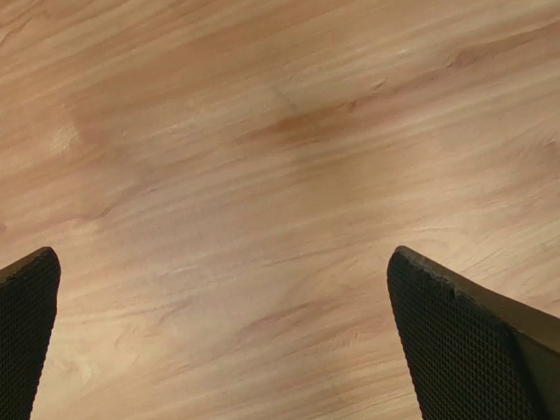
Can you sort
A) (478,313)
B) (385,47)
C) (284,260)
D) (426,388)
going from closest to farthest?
(478,313), (426,388), (385,47), (284,260)

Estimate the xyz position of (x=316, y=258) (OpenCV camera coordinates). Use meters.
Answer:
(0.018, 0.024, 0.284)

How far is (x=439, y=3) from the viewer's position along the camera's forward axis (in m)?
0.259

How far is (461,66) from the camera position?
0.862 feet

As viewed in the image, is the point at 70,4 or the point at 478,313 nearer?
the point at 478,313

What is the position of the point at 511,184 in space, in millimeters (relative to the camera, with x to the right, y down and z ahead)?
(108, -12, 269)

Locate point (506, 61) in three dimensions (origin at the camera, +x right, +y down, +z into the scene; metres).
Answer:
(0.104, -0.069, 0.261)

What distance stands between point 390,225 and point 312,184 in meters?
0.044

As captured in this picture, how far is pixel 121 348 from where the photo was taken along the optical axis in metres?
0.304

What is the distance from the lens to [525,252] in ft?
0.896

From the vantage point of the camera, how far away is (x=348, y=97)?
0.270 m

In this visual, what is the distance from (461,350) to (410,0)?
0.199m

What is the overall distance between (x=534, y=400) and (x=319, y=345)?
0.213 m

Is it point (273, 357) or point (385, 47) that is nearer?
point (385, 47)

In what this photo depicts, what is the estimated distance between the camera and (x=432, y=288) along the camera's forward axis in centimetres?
12.2

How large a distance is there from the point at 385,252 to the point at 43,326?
0.185 meters

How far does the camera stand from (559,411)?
0.077 meters

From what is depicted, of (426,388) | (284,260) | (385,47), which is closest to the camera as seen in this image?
(426,388)

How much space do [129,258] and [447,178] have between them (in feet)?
0.556

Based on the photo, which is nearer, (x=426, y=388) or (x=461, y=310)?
(x=461, y=310)

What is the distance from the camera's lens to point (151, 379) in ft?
0.999

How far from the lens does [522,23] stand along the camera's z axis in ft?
0.845

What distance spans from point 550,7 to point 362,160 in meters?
0.108
